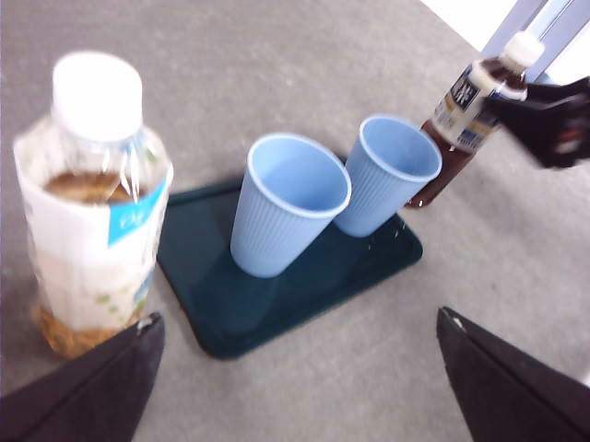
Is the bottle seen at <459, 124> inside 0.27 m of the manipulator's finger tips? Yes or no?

No

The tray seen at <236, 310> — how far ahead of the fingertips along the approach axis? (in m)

0.193 m

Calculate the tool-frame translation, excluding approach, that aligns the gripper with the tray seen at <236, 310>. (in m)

Left: 0.055 m; down: 0.119 m

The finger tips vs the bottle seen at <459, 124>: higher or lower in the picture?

Lower

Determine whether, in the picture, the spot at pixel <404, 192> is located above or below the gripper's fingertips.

Above

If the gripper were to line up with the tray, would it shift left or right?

Left

